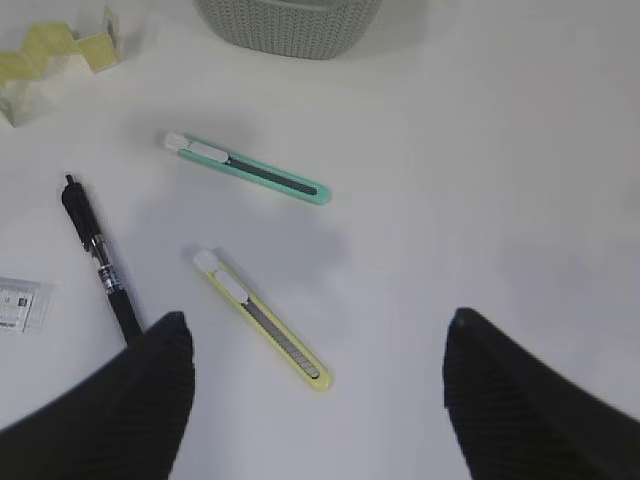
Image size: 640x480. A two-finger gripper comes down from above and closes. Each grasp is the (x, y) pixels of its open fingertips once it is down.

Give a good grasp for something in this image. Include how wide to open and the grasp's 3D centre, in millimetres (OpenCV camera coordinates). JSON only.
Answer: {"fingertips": [[243, 338], [282, 299]], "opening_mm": 37, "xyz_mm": [-41, 68, 342]}

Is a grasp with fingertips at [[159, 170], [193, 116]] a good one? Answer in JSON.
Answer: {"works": false, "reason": "off_balance"}

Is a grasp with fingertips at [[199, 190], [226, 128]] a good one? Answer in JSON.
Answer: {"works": true}

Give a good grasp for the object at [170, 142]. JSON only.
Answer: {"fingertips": [[246, 194], [257, 150]]}

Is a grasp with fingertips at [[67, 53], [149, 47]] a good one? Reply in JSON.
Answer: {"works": false, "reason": "blocked"}

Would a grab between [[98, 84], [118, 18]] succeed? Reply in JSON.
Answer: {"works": true}

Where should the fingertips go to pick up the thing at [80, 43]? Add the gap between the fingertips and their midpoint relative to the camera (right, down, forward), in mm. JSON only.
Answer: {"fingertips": [[84, 73], [128, 34]], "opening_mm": 47, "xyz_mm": [-166, -129, 381]}

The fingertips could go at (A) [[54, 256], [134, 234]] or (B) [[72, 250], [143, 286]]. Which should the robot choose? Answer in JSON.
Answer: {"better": "A", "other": "slips"}

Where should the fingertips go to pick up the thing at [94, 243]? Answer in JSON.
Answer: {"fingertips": [[73, 264], [124, 242]]}

